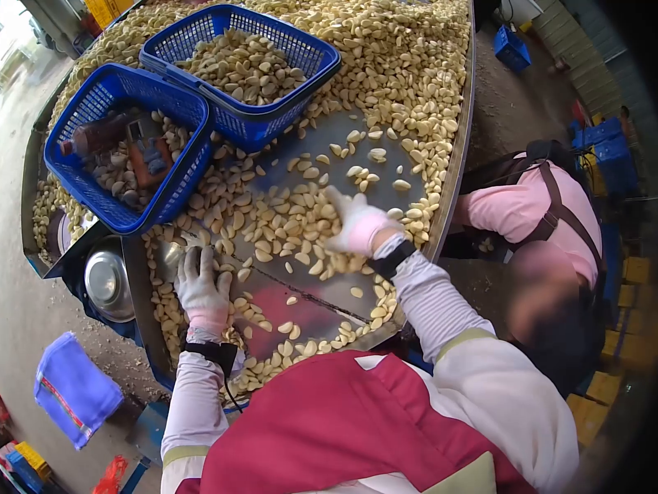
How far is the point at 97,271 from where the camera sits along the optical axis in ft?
1.150

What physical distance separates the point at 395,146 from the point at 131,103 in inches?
24.11

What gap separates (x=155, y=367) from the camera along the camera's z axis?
0.372 m

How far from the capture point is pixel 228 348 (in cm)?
43.3

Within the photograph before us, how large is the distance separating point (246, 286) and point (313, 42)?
1.592 ft

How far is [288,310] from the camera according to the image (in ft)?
1.573

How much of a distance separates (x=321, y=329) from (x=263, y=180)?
1.081 feet

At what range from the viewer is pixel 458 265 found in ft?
4.957

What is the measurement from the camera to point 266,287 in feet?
1.530

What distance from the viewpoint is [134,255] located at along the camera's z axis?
373 mm

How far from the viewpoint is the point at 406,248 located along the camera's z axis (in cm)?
35.6

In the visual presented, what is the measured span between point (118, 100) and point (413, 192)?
706mm

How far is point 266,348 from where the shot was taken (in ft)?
1.544

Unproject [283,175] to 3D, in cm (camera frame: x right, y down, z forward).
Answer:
(-9.0, -14.3, 48.2)

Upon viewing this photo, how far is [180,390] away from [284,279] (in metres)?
0.281

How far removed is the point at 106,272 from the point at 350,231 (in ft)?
1.607

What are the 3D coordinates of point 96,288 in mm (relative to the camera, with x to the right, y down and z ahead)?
(-480, 90, 352)

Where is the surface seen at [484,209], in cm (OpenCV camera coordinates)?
(33.8, -7.9, 46.4)
